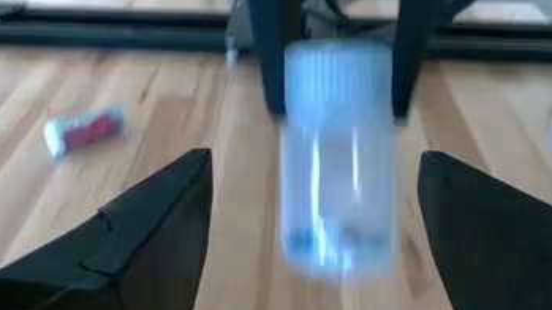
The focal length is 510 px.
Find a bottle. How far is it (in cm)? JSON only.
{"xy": [340, 211], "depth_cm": 13.9}
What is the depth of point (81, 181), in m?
0.401
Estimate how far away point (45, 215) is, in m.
0.369
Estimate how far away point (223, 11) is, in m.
0.650
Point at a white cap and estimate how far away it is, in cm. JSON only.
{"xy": [336, 68], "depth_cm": 13.9}
